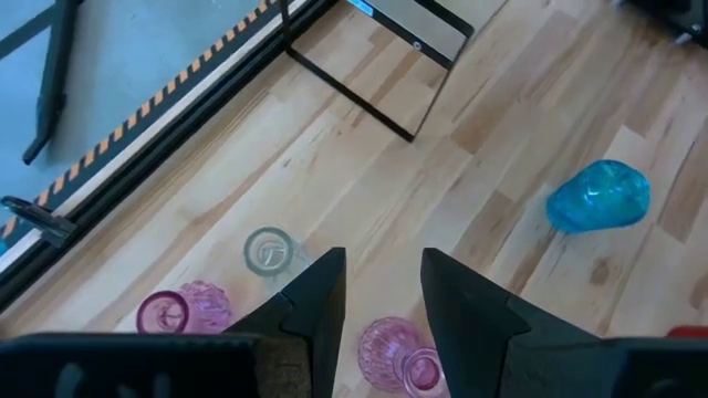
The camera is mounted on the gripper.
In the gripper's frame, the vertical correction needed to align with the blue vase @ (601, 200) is 2.5 inches down.
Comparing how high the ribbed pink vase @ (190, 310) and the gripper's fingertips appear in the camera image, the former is lower.
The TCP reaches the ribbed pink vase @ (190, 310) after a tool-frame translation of 5.3 inches left, 4.4 inches down and 4.9 inches forward.
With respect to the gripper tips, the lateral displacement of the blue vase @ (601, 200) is 9.1 inches right.
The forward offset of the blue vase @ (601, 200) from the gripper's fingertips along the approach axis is 9.3 inches.
